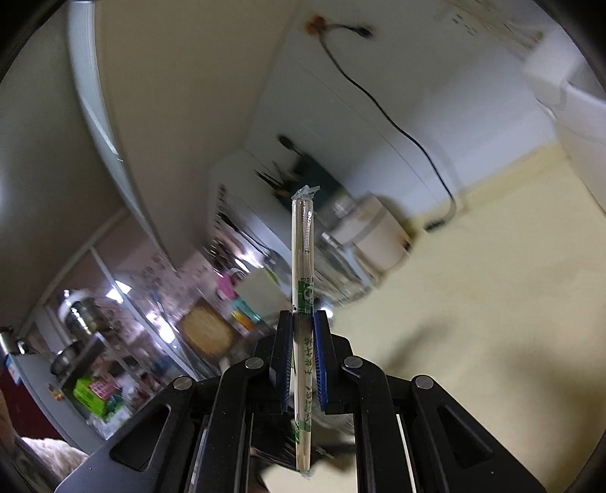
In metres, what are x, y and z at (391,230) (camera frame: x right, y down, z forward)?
(0.239, -0.075, 0.575)

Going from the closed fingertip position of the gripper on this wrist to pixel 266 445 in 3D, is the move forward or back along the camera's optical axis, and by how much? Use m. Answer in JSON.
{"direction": "forward", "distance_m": 0.102}

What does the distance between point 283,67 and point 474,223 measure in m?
0.649

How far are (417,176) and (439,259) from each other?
228 millimetres

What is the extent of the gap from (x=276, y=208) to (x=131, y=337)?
148.1cm

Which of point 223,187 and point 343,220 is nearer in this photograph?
point 343,220

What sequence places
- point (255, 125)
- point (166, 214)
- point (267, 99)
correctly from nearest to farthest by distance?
1. point (267, 99)
2. point (255, 125)
3. point (166, 214)

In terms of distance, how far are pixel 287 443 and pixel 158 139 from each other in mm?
690

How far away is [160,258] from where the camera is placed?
60.81 inches

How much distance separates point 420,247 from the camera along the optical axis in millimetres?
552

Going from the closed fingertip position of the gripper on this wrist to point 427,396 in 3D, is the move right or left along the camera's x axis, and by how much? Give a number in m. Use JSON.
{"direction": "right", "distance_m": 0.040}

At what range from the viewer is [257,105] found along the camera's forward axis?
67.0cm

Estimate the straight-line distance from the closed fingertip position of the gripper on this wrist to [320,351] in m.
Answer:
0.041

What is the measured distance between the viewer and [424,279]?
0.436 metres

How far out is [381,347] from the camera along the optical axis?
14.96 inches

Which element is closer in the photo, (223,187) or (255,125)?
(255,125)

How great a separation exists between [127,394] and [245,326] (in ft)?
3.332

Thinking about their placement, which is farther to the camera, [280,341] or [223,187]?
[223,187]

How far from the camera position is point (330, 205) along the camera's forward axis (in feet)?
2.347

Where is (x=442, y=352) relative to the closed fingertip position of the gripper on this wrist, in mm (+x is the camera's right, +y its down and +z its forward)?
(192, 89, 125)

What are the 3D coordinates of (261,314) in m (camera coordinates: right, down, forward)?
(-0.125, 0.182, 0.744)

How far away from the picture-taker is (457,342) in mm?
244

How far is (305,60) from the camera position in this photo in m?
0.454

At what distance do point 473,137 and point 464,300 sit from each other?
1.152 ft

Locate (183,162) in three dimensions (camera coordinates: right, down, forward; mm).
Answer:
(-378, -315, 643)

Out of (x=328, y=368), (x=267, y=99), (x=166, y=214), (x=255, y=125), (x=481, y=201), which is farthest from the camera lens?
(x=166, y=214)

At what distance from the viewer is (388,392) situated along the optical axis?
6.1 cm
